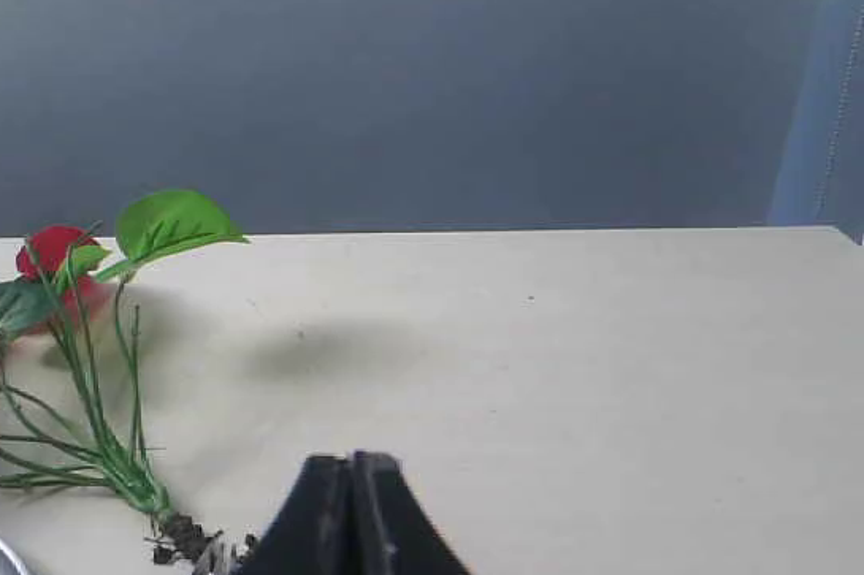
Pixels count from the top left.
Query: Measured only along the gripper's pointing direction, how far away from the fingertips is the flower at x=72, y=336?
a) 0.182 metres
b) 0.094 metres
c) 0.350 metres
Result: c
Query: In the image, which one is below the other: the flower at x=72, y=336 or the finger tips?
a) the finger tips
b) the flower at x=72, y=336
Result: a
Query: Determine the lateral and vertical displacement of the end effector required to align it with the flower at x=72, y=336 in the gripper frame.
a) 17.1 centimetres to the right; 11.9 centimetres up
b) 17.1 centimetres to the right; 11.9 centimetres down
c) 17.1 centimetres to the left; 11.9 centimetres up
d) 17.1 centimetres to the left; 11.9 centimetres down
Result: d
